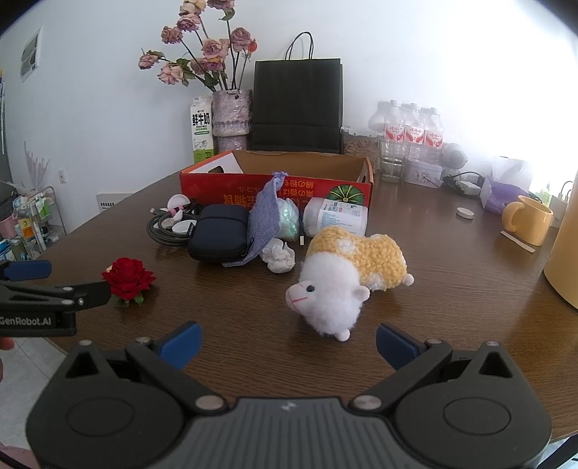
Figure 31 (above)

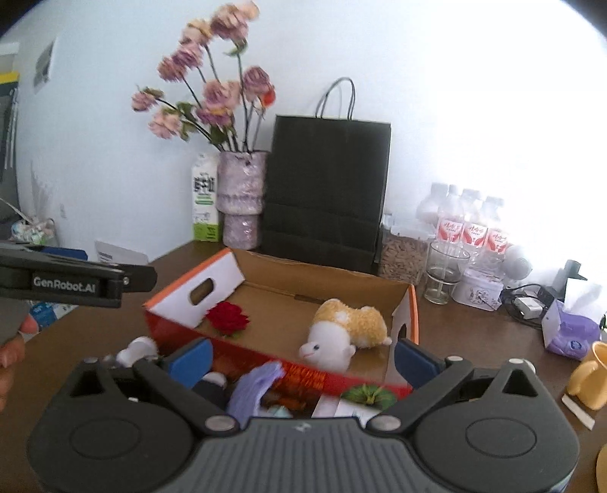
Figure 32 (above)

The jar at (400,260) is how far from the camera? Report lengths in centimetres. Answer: Approximately 56.9 centimetres.
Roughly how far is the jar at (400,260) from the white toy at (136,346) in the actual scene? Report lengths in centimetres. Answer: That's roughly 50.7 centimetres.
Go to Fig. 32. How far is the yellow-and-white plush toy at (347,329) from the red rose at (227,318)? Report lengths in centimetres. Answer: I get 17.0 centimetres.
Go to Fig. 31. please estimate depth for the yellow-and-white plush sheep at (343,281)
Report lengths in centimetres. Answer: 21.5 centimetres, roughly.
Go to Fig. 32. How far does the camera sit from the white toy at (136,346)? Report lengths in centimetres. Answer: Roughly 30.2 centimetres from the viewpoint.
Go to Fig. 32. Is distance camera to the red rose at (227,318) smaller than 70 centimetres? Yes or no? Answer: Yes.
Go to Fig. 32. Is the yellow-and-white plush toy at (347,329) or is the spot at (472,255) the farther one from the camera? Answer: It would be the spot at (472,255).
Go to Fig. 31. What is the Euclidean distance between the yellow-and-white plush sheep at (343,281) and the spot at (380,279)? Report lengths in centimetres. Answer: Estimated: 5.7 centimetres.
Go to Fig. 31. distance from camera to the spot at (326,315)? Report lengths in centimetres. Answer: Its depth is about 20.3 centimetres.
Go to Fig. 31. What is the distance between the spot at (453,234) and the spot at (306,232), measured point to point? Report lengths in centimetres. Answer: Roughly 26.2 centimetres.
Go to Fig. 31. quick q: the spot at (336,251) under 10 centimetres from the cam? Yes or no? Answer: No.
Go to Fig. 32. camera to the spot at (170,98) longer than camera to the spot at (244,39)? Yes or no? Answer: Yes.
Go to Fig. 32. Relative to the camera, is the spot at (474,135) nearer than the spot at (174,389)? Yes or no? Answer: No.
